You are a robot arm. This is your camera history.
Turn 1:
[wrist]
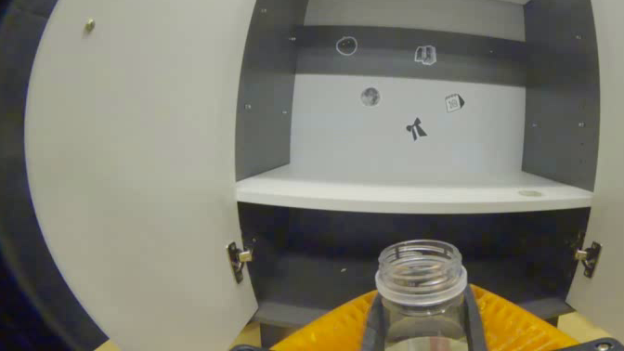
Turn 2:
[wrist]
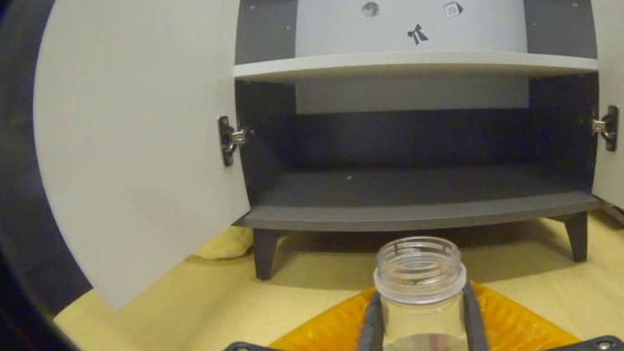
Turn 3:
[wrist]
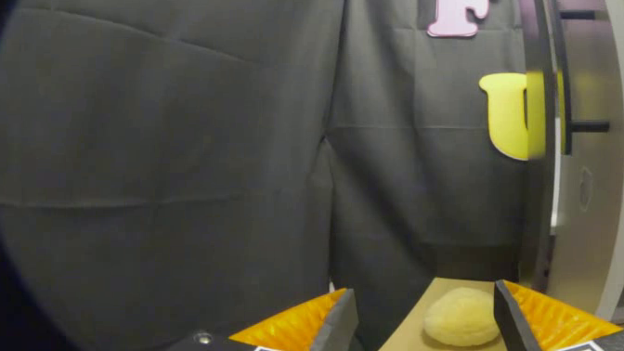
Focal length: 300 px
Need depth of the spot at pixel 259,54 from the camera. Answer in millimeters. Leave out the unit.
788
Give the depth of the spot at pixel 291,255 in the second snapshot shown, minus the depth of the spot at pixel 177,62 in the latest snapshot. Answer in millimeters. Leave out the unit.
-88
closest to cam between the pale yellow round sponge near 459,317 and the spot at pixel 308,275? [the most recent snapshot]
pale yellow round sponge near 459,317
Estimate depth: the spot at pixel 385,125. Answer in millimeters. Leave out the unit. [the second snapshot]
578
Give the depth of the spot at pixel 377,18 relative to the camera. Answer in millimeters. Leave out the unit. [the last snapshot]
971
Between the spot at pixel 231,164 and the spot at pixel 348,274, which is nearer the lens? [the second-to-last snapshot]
spot at pixel 231,164
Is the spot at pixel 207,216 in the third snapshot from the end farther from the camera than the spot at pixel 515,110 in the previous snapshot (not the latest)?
no
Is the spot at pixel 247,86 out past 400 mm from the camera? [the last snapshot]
yes
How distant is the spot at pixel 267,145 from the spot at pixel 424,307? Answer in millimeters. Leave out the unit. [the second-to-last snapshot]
409
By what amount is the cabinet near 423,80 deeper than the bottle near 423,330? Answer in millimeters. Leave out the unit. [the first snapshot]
455
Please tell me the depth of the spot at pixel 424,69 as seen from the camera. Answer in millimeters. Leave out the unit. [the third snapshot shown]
868
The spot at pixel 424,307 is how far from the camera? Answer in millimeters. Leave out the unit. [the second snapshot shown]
106
